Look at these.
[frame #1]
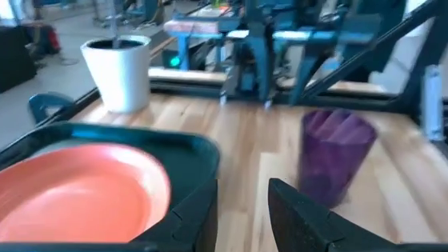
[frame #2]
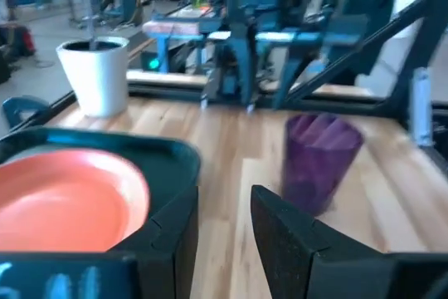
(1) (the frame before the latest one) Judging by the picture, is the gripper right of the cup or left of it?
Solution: Left.
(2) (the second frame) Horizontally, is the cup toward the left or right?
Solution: Right.
